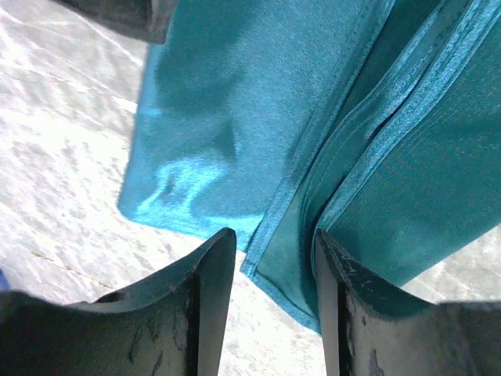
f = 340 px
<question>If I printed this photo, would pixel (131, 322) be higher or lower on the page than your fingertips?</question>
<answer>Lower</answer>
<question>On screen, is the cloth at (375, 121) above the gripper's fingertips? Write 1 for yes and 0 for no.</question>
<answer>1</answer>
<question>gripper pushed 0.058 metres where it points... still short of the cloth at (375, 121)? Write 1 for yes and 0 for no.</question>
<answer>0</answer>
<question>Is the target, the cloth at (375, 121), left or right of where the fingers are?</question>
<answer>Right</answer>
